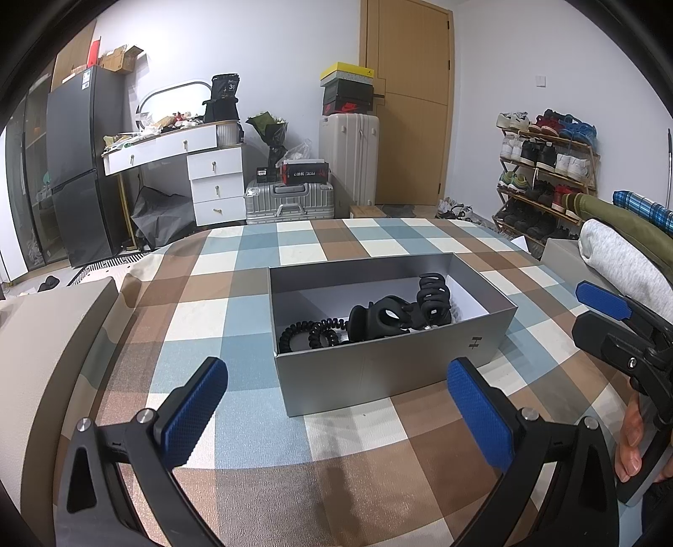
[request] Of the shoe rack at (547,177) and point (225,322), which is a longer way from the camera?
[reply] The shoe rack at (547,177).
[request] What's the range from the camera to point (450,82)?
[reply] Approximately 160.4 cm.
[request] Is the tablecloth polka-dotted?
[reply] No, it's checkered.
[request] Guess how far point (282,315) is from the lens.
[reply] Approximately 21.8 cm.
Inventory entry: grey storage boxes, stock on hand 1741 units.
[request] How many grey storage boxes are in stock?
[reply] There are 1741 units in stock.
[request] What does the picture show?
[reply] A grey open box holding black coiled items sits on a checkered tablecloth between gripper jaws, with a desk, suitcases and a shoe rack behind.
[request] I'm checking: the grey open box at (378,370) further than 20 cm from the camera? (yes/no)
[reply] No.
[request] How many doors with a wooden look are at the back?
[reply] Just one.
